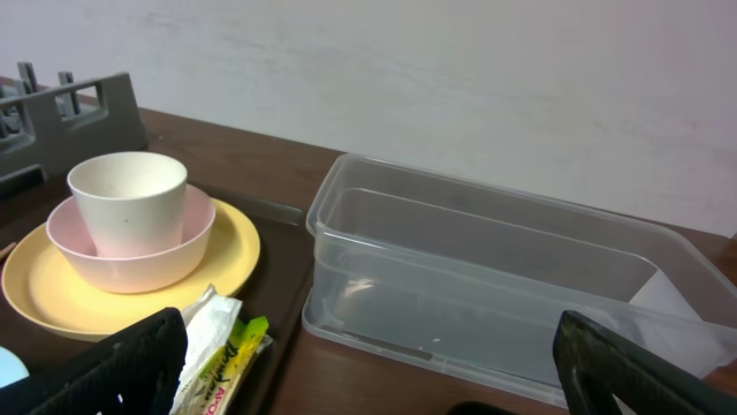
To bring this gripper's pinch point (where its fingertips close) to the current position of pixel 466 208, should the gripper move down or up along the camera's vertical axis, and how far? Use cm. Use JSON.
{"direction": "up", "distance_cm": 3.3}

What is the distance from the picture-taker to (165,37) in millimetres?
572

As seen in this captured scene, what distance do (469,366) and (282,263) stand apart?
0.18m

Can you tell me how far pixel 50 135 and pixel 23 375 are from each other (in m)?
0.28

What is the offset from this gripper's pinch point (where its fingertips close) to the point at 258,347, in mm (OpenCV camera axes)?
(-71, 59, 153)

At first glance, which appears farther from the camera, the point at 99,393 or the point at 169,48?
the point at 169,48

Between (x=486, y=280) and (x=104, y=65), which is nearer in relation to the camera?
(x=486, y=280)

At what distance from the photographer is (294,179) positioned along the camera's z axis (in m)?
0.51

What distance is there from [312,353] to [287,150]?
0.38m

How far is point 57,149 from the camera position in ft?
1.27

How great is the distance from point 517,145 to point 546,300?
15.41 inches

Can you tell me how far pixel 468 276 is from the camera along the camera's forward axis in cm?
23.7

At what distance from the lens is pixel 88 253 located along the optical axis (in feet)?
0.92

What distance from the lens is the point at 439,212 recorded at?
36.1 cm

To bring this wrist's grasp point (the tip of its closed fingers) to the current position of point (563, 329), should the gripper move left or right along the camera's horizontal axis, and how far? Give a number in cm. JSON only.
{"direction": "right", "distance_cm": 4.9}

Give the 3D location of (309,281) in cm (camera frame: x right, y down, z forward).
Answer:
(-5.0, 6.8, 33.6)

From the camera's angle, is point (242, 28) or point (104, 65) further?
point (104, 65)

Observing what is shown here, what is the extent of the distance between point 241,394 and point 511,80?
0.51m

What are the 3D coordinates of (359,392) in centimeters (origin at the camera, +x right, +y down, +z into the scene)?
(-0.4, 12.8, 25.5)

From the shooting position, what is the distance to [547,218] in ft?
1.14

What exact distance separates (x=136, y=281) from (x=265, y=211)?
16.0cm

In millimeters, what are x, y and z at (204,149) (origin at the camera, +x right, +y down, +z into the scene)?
(-233, -82, 540)

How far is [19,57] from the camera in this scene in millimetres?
618

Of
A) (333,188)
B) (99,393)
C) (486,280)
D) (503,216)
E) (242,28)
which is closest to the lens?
(99,393)

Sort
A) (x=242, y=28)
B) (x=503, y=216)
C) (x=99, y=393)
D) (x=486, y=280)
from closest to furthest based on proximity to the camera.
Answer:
1. (x=99, y=393)
2. (x=486, y=280)
3. (x=503, y=216)
4. (x=242, y=28)

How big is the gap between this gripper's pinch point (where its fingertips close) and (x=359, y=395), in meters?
0.18

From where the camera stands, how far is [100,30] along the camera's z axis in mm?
580
